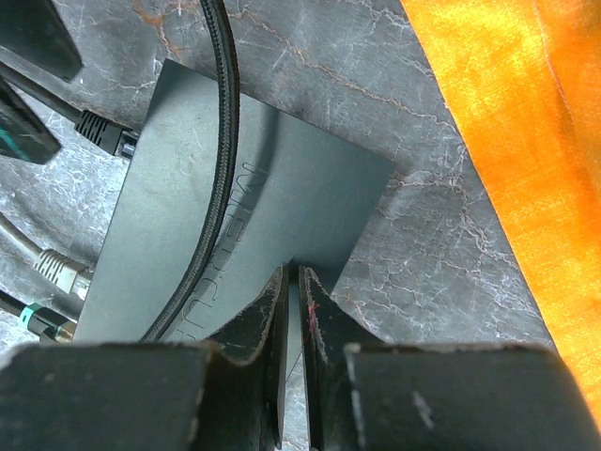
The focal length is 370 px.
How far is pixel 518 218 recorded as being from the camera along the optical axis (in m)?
0.161

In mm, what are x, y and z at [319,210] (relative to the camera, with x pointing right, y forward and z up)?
(8, 147, 6)

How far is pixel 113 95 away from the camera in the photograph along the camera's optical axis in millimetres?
173

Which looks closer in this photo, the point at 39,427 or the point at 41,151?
the point at 39,427

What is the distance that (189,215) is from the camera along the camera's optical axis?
0.506ft

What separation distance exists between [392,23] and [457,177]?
0.235ft

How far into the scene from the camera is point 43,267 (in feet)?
0.579

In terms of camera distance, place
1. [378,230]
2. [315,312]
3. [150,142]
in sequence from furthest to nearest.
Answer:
[378,230], [150,142], [315,312]

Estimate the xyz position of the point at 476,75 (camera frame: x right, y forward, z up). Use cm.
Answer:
(7.5, 15.3, 6.3)

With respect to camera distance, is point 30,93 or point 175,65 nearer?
point 175,65

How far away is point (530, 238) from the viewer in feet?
0.532

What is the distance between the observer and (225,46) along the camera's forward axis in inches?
4.39

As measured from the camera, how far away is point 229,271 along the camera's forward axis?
0.156 metres

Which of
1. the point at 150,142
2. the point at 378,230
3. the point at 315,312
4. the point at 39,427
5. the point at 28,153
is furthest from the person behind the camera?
the point at 378,230

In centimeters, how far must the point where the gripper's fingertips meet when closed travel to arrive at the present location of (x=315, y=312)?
5.0

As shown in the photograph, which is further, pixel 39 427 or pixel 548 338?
pixel 548 338

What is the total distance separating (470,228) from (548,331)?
0.199ft

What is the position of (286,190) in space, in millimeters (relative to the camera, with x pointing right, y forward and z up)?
(-5, 147, 14)

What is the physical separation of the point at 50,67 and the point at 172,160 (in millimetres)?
57

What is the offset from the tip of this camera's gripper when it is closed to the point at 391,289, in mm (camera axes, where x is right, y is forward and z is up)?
(46, 27, -10)

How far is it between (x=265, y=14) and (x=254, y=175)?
0.240ft

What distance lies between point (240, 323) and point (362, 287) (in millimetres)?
98

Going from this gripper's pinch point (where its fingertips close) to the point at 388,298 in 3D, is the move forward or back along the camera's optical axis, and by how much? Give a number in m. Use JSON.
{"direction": "forward", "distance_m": 0.028}

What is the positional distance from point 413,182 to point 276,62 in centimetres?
8.2

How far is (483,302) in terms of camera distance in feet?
0.566

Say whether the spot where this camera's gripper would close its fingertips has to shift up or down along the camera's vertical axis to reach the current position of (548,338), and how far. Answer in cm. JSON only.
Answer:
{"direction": "down", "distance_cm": 3.3}

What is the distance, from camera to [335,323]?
0.093 meters
